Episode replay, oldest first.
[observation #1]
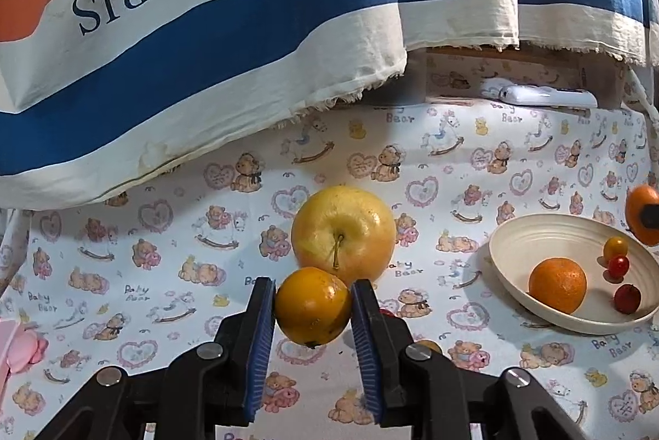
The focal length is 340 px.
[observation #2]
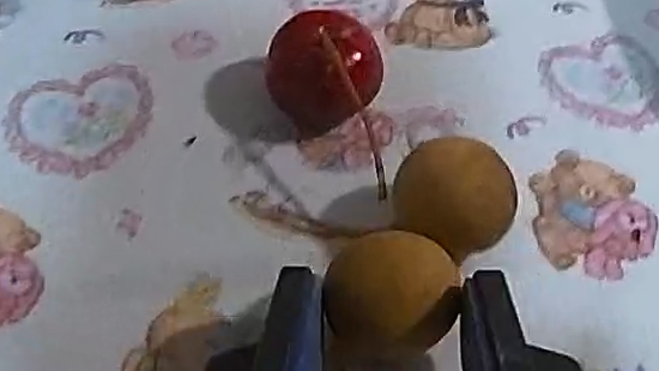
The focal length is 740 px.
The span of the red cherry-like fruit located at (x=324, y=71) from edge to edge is 2.6 centimeters.
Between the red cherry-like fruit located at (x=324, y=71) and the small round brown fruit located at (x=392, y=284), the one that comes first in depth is the small round brown fruit.
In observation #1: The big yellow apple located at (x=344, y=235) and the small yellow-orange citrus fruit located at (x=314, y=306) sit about 15.9 centimeters from each other.
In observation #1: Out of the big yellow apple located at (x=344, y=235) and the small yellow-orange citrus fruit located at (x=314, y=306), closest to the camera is the small yellow-orange citrus fruit.
